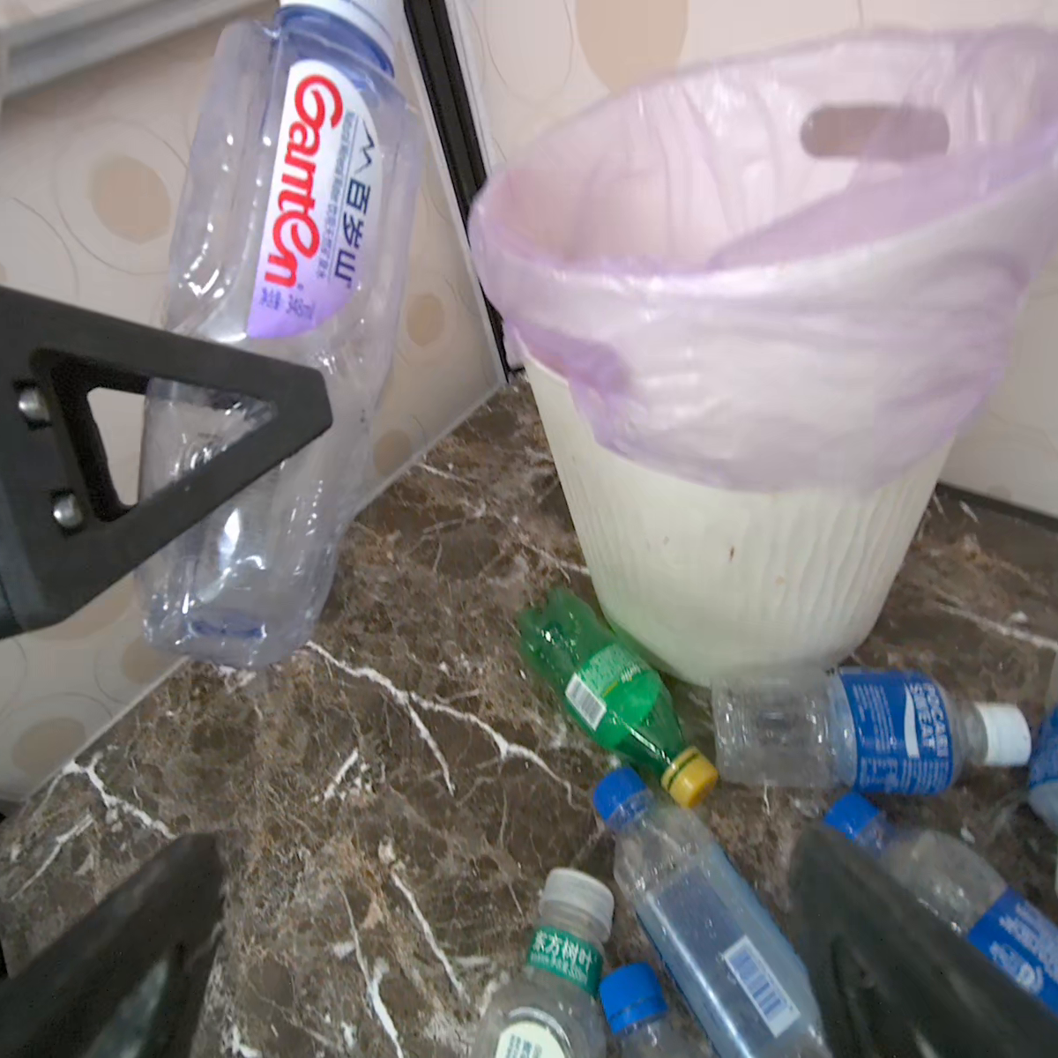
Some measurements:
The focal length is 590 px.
Question: Next: the white-capped bottle near (x=862, y=729) or the green Sprite bottle near (x=574, y=651), which is closer to the camera?
Answer: white-capped bottle

Question: Okay, and how long is the green Sprite bottle near (x=574, y=651)? Give it in cm. Just the number.
Answer: 16.2

Question: Quick check: the green Sprite bottle near (x=574, y=651) wider than 3.1 centimeters? Reply YES or NO.
Answer: YES

Question: Range to the green label near (x=562, y=953)? Give it in cm. Just the number.
Answer: 30.5

Question: What's the distance between the white-capped bottle near (x=862, y=729) and the green label near (x=562, y=953)? Give it in cm. Just the number.
Answer: 19.5

